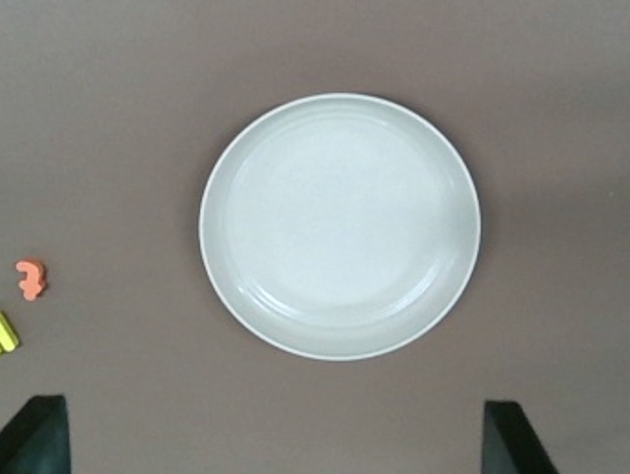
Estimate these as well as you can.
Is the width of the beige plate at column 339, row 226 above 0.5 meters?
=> No
